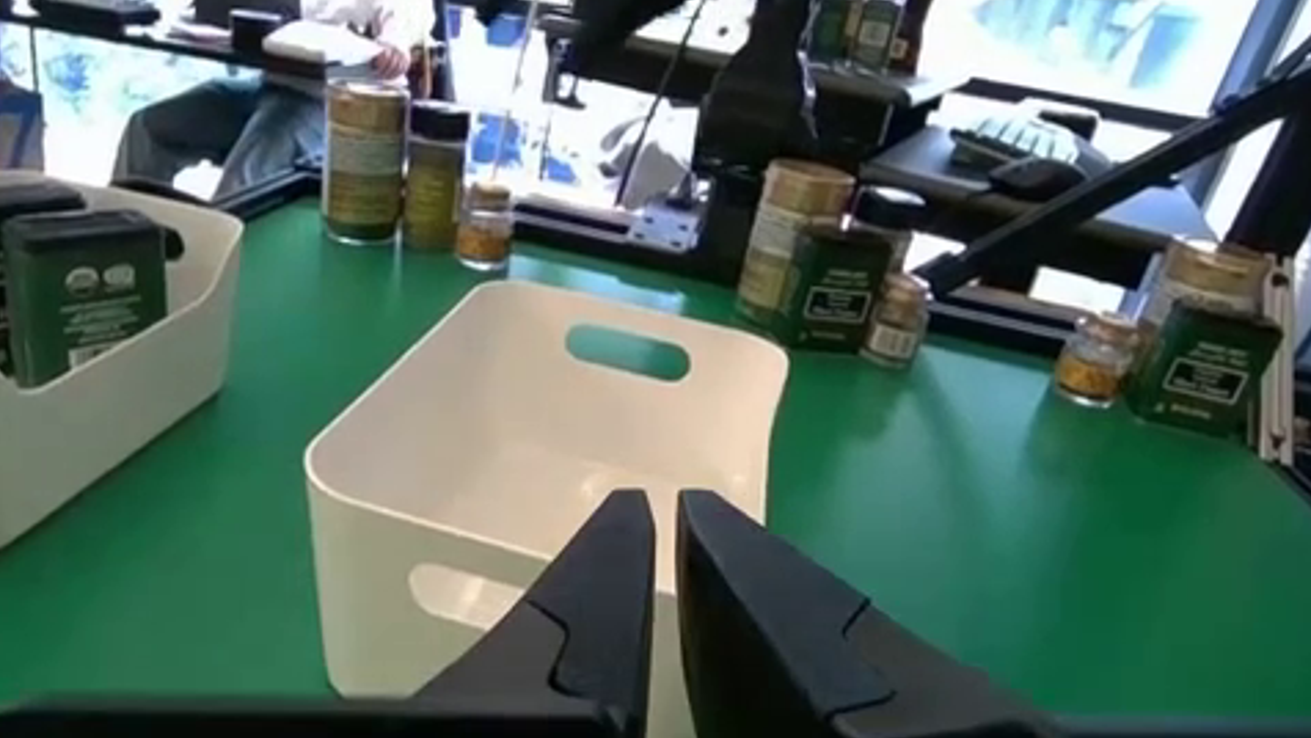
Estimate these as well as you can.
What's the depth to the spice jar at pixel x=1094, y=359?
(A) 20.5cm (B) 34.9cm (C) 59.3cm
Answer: C
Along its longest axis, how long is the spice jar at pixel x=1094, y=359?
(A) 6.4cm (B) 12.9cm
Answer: A
